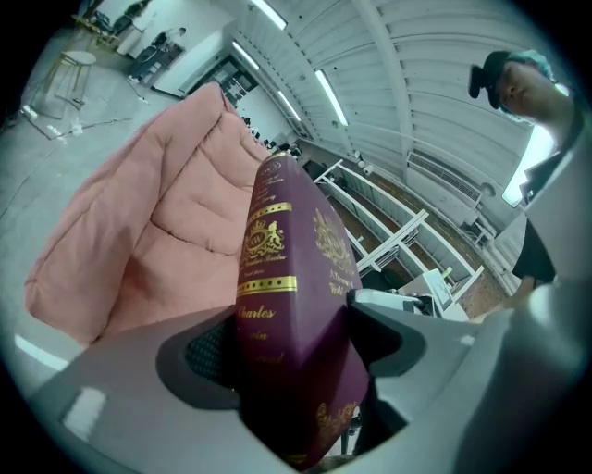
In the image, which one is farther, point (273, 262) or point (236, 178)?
point (236, 178)

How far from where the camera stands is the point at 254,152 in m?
0.494

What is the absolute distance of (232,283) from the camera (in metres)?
0.461

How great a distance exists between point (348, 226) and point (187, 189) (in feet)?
8.603

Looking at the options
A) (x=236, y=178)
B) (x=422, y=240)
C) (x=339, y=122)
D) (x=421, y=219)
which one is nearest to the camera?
(x=236, y=178)

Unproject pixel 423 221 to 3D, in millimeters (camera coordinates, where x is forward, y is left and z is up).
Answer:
(1388, -1599, 181)

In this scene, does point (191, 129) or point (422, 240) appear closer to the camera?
point (191, 129)

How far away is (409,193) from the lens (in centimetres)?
215.9

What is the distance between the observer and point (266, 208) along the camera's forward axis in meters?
0.099

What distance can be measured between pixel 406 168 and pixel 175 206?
2.971 metres

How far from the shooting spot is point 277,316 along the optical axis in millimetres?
68

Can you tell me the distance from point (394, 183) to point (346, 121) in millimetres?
1579

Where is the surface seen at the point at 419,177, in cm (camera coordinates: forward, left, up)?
(171.3, -199.6, 94.9)

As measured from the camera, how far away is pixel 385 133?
202.9 cm

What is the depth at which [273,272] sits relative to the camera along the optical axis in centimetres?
7.9

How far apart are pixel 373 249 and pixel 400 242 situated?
28.23 inches

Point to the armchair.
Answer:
(157, 221)

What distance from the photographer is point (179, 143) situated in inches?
10.91
